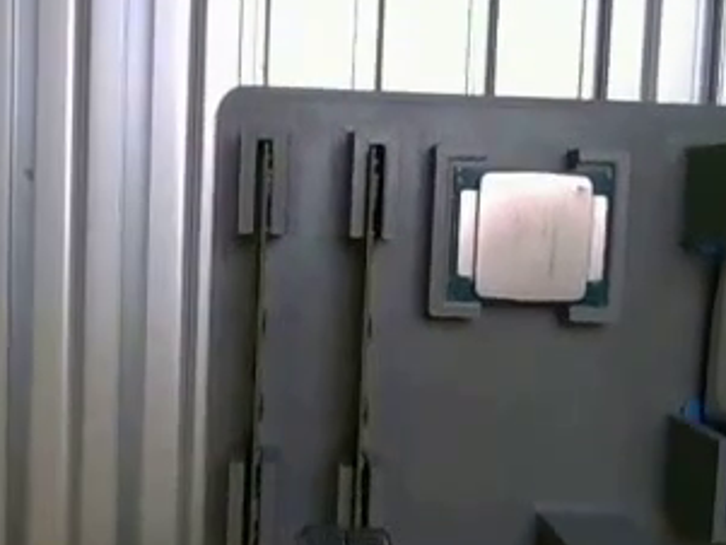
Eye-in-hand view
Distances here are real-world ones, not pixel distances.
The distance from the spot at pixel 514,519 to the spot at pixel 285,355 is 9.9 centimeters.
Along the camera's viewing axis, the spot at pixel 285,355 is 32.8 centimeters out.
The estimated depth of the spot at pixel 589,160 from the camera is 32.4 centimeters.
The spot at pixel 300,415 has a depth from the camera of 32.9 centimeters.
